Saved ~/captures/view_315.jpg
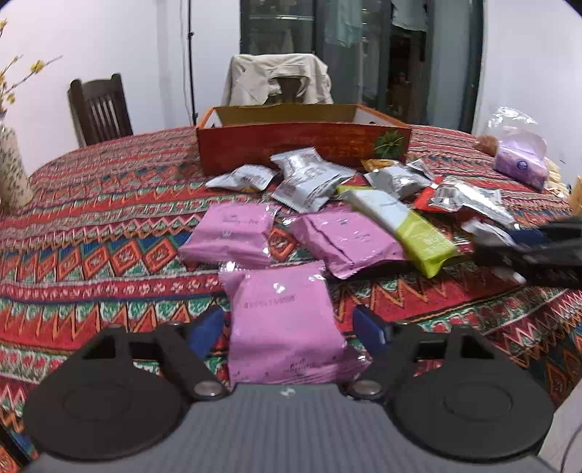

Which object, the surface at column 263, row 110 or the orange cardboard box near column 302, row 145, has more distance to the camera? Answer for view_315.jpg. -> the surface at column 263, row 110
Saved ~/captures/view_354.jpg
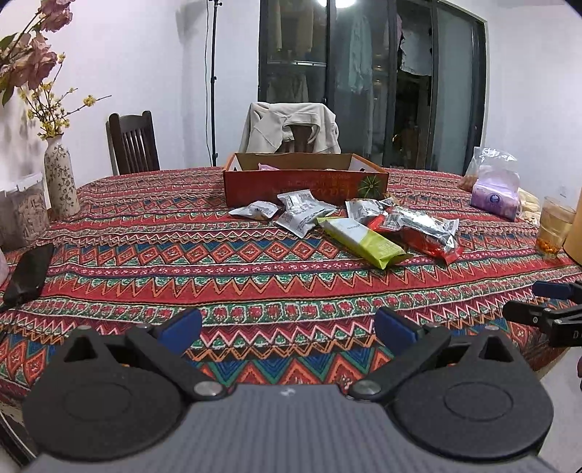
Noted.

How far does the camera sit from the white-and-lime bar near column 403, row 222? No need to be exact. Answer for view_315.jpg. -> roughly 0.23 metres
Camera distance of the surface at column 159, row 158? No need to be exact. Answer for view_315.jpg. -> roughly 0.44 metres
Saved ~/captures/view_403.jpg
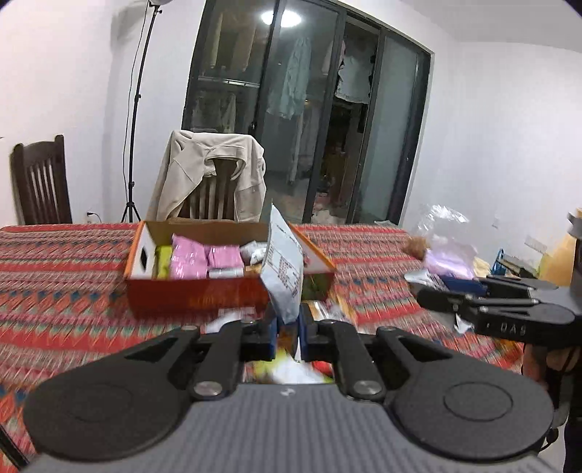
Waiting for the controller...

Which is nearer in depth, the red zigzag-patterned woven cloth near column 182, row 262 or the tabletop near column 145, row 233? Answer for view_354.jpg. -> the red zigzag-patterned woven cloth
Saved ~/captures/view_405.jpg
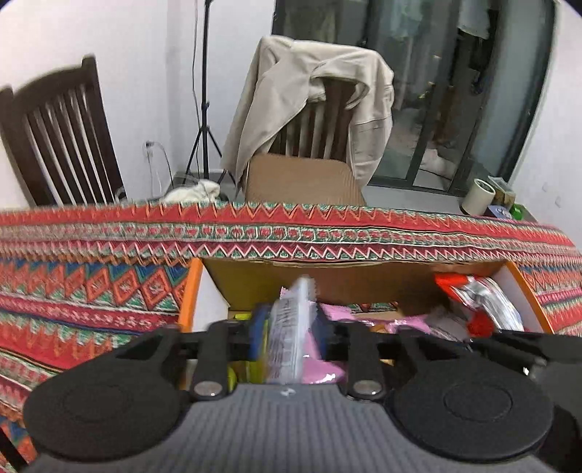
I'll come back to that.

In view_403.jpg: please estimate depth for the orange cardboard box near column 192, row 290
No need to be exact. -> roughly 0.35 metres
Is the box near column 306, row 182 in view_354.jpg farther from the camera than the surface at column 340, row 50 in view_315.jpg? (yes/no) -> no
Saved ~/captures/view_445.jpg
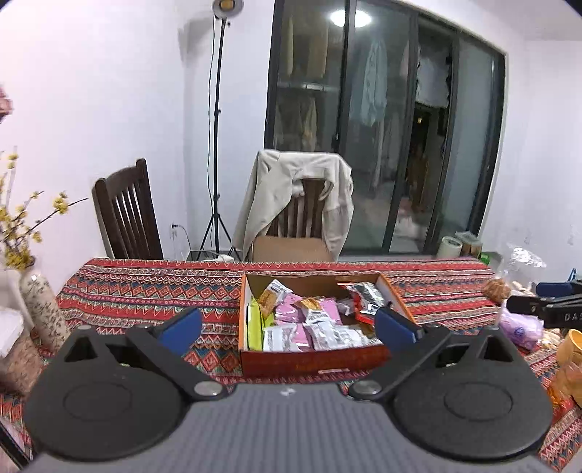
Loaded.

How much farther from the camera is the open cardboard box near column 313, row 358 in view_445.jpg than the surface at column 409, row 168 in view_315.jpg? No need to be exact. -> 0.08 metres
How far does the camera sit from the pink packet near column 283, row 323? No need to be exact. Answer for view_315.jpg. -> roughly 0.13 metres
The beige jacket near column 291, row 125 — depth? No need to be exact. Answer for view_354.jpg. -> roughly 1.40 metres
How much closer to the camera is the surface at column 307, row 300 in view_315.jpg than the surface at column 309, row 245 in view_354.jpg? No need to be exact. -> 0.24 metres
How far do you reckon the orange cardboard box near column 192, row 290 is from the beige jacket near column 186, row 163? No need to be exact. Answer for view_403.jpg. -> roughly 1.02 metres
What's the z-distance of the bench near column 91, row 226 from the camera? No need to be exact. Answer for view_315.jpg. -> roughly 0.26 metres
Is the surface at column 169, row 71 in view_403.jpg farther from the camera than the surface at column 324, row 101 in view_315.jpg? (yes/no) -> yes
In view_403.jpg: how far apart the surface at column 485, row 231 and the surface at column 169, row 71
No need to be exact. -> roughly 3.04 metres
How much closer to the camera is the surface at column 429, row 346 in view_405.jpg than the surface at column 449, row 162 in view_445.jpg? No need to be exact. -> 2.05 metres
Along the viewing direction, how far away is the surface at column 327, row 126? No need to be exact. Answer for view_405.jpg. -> roughly 0.93 metres
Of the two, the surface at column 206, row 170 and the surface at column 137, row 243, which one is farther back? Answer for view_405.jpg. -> the surface at column 206, row 170
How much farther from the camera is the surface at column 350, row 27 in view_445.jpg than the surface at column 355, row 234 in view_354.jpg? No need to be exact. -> 1.21 metres
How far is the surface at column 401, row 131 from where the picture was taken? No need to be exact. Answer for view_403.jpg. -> roughly 2.48 metres
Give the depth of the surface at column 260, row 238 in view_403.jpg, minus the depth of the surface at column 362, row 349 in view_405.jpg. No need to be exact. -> 0.53 metres
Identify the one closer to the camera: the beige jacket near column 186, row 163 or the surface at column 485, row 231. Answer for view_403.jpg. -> the beige jacket near column 186, row 163
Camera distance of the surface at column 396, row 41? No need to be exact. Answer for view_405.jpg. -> roughly 1.38 metres
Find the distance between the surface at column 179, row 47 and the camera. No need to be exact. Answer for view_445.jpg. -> roughly 1.30 metres
